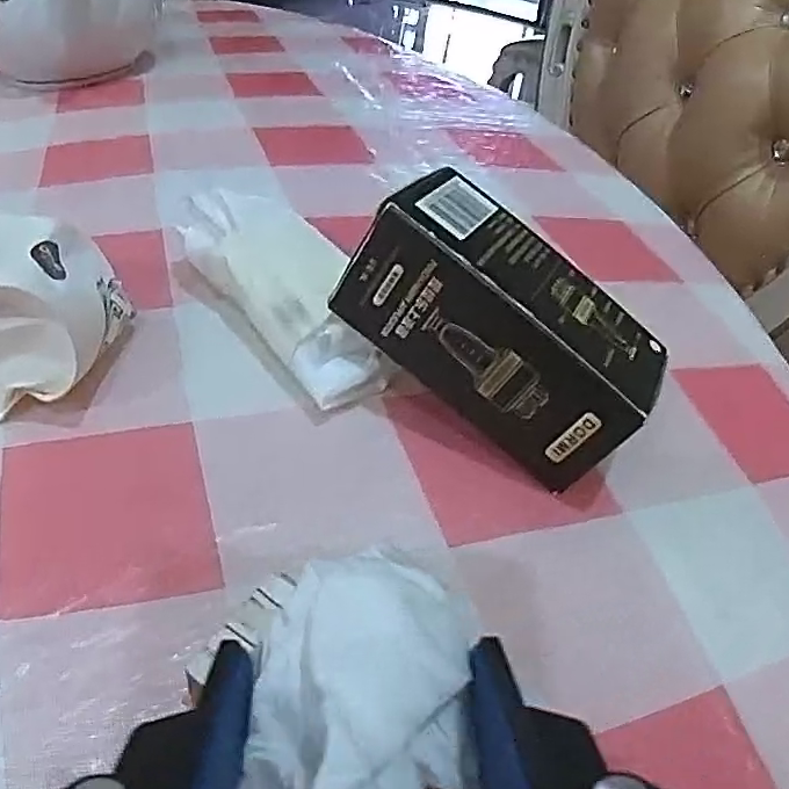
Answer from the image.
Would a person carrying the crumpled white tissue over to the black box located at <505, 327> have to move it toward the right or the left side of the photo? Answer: right
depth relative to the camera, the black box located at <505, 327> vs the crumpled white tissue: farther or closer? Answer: farther
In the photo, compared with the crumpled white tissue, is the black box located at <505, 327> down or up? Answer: up
